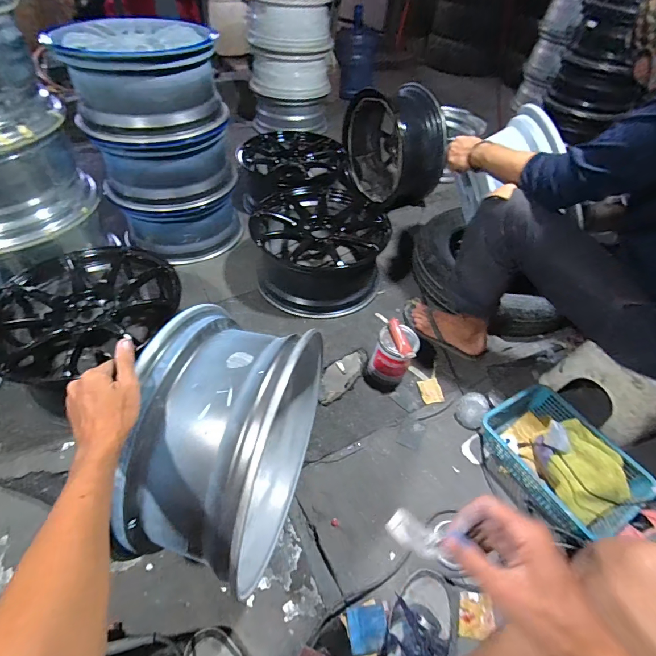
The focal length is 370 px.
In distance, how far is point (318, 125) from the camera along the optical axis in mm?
2052

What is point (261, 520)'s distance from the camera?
742 mm

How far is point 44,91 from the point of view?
0.953m

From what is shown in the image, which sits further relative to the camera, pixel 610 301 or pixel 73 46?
pixel 73 46

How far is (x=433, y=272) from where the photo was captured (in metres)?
1.132

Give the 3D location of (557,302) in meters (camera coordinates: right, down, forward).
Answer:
(0.493, -0.056, 0.804)

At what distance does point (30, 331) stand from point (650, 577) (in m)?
1.226

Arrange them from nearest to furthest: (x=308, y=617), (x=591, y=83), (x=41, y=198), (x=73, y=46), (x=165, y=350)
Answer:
(x=165, y=350) → (x=308, y=617) → (x=73, y=46) → (x=41, y=198) → (x=591, y=83)

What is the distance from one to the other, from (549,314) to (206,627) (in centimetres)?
105.5

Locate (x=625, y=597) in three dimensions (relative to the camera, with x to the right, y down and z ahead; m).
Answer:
(0.310, 0.281, 0.390)

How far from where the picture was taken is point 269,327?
1.115 meters

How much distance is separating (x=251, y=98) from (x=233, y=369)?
1964 millimetres

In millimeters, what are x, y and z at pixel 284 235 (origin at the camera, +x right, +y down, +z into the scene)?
(-144, -306, 1241)

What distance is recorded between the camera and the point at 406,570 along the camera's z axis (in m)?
0.709

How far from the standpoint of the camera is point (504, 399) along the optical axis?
94.2cm

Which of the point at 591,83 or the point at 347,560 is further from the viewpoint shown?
the point at 591,83

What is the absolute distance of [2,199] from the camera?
97.2 cm

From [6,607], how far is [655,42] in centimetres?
109.8

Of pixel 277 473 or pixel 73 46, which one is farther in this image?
pixel 73 46

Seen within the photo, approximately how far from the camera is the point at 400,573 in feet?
2.319

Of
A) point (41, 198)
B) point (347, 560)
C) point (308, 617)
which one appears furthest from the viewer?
point (41, 198)

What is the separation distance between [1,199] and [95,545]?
105.0 cm

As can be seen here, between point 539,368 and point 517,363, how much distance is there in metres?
0.055
